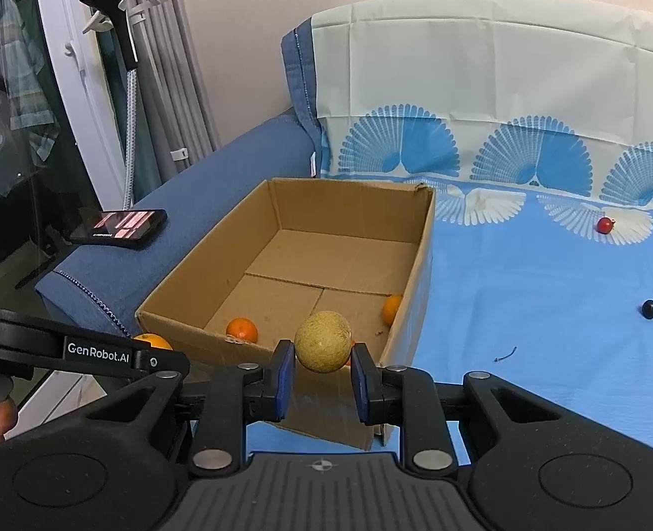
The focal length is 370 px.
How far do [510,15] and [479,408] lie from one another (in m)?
0.79

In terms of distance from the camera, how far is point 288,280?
56.3cm

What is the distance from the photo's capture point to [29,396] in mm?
865

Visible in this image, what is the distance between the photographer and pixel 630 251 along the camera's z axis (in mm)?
508

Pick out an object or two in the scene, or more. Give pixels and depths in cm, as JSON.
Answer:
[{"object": "blue cloth", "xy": [551, 328], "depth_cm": 43.8}, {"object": "yellow-brown fruit", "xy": [322, 341], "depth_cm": 14.0}, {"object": "cardboard box", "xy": [179, 297], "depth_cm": 44.9}]

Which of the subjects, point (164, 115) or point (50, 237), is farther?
point (50, 237)

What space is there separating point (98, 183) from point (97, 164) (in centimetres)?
6.6

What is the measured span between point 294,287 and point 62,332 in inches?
17.10

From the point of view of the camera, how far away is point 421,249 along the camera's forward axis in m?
0.41

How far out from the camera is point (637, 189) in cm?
58.3

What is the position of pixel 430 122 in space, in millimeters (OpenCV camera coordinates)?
(217, -298, 723)

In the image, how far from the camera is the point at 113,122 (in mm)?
1015

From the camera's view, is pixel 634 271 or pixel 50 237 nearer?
pixel 634 271

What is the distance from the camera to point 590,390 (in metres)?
0.35

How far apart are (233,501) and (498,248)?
0.62m

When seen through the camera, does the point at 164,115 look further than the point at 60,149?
No

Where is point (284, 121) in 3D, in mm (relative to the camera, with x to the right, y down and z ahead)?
(-99, -339, 838)

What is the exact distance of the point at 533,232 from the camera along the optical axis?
0.60 metres
